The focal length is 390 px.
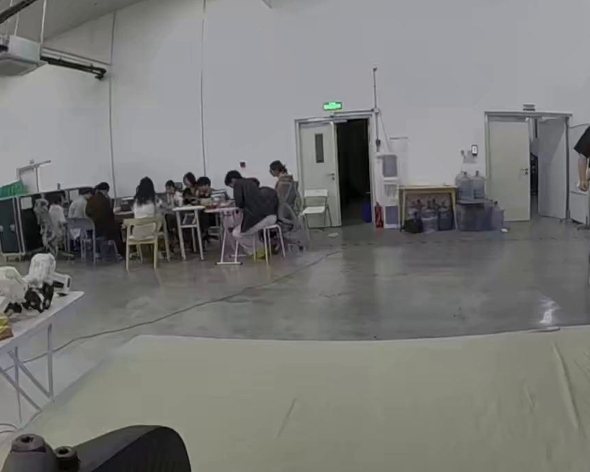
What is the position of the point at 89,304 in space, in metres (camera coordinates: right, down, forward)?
(-2.216, 0.689, 3.853)

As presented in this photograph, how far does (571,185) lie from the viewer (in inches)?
226.12

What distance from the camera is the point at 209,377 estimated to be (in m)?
1.260

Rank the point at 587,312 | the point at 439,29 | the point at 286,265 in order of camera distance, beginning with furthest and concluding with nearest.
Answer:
the point at 439,29, the point at 286,265, the point at 587,312

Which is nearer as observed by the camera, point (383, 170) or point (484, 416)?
point (484, 416)

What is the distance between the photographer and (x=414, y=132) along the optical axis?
651.7 cm

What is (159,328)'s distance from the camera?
3.062m

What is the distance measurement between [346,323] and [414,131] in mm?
4780

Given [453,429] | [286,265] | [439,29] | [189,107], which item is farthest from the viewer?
[189,107]

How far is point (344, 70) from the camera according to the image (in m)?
6.674

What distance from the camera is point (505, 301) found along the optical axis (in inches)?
110.03

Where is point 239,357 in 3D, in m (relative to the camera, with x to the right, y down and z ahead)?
(-0.216, 0.433, 1.386)

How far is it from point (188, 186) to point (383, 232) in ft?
11.123

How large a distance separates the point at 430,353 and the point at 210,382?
29.22 inches

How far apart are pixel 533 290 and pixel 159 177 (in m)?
7.263

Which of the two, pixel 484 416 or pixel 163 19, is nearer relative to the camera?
pixel 484 416

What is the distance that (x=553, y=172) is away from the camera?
242.75 inches

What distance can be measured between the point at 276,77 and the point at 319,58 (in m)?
0.870

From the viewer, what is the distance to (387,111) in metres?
6.596

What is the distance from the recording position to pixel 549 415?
30.01 inches

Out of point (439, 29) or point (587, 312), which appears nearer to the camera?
point (587, 312)

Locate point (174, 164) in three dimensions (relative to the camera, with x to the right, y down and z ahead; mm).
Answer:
(-2502, -1422, 7860)

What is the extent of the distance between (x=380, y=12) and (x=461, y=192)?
3633 millimetres
